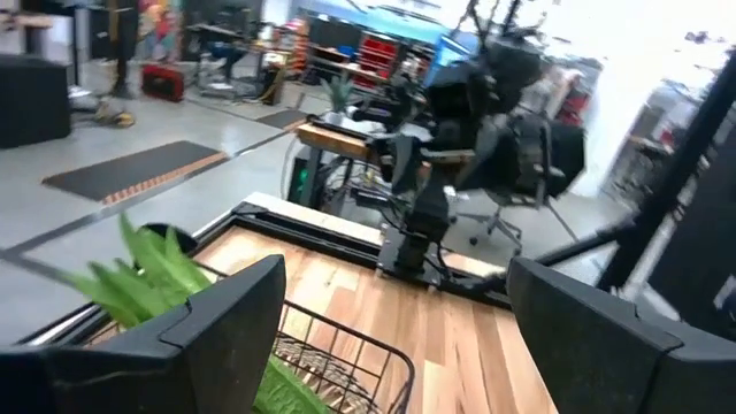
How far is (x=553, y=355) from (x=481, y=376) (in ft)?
1.718

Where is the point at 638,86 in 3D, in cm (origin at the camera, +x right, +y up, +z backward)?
(332.4, 152.7, -455.5)

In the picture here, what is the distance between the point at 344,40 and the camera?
17.027 ft

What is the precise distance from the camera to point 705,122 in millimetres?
564

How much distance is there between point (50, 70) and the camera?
2886mm

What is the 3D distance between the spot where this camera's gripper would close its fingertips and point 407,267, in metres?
0.637

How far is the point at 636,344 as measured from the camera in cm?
6.2

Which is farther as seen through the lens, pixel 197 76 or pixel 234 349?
pixel 197 76

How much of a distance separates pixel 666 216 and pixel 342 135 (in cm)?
143.2

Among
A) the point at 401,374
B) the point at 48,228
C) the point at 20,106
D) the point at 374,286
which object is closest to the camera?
the point at 401,374

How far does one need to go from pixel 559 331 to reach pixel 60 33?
4.971 m

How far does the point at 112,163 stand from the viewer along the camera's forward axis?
2890 mm

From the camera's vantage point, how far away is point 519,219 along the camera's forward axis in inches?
154.57

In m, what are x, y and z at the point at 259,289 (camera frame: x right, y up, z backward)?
(-0.025, -0.018, -0.085)

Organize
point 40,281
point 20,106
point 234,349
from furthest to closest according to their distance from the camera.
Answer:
point 20,106
point 40,281
point 234,349

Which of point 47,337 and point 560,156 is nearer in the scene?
point 47,337

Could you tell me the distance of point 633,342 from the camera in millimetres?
62

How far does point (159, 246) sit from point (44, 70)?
3569 mm

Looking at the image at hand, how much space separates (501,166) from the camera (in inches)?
16.02

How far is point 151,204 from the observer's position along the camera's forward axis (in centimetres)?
249.8

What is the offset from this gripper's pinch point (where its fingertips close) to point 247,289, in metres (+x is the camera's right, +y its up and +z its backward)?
(-0.037, 0.002, 0.029)

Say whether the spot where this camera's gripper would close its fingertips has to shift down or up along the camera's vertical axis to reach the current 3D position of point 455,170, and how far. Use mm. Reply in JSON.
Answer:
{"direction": "up", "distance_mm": 66}

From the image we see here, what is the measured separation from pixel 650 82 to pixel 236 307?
5.836 metres

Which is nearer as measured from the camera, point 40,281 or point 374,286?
point 374,286

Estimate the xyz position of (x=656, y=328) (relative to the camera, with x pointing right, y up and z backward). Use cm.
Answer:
(5.0, -2.1, -6.4)

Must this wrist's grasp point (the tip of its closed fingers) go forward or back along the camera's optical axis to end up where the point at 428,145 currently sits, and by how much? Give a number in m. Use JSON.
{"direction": "forward", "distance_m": 0.352}

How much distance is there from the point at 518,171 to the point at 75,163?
11.002ft
